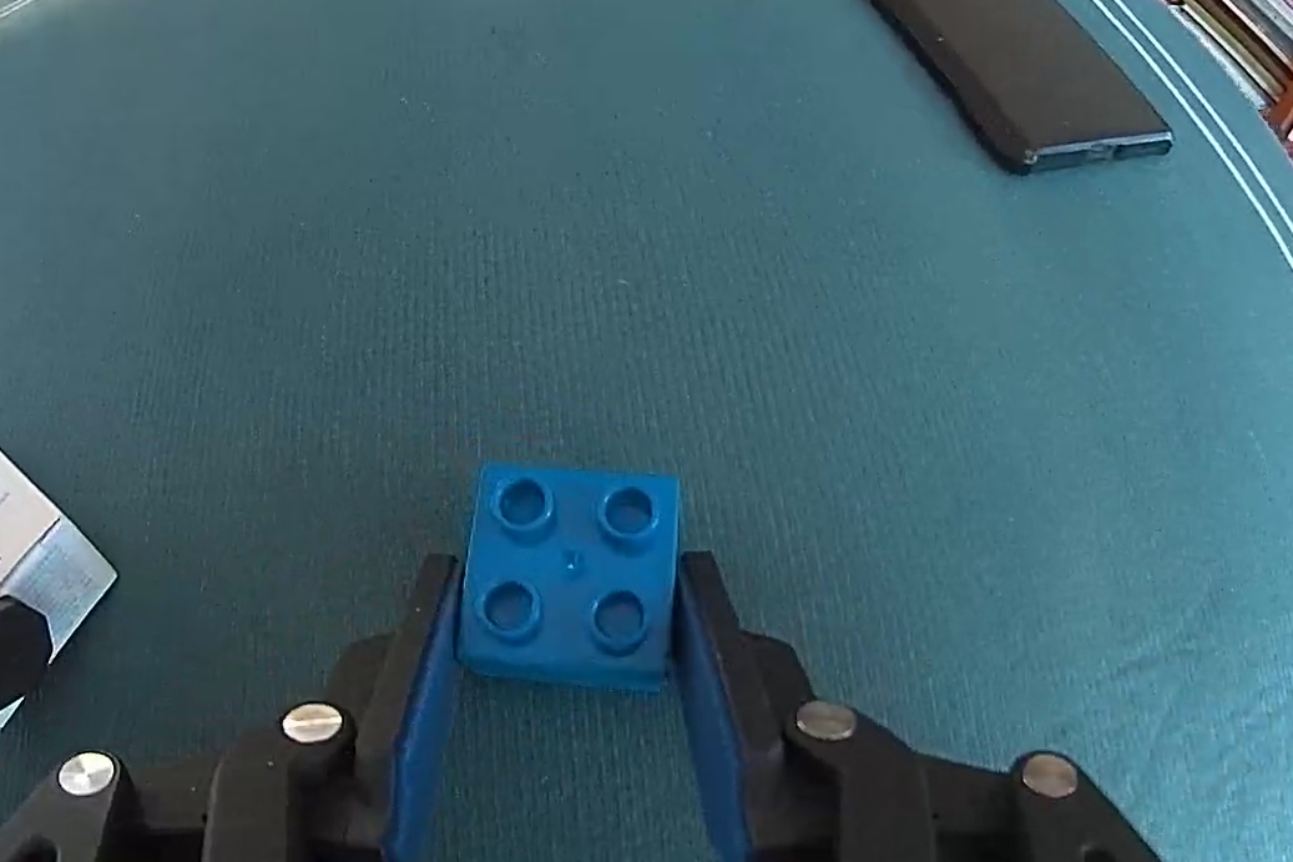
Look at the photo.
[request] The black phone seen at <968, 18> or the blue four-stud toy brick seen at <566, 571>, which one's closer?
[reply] the blue four-stud toy brick
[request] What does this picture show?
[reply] It shows a robotic gripper with its jaws around a blue toy brick over a teal surface, with a dark phone-like object farther back.
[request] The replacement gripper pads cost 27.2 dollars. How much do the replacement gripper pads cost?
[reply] The replacement gripper pads cost 27.2 dollars.
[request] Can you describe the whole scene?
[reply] A black gripper with blue inner pads has its jaws on either side of a blue toy brick with four studs, above a teal surface. A dark, flat object that looks like a phone lies near the top right, and part of a white object shows at the left edge. White double lines curve near the edge of the surface, with some colorful items beyond it at the top right.
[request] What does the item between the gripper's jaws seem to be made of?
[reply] Shiny molded plastic
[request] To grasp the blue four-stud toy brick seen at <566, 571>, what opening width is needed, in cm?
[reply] about 3.0 centimetres
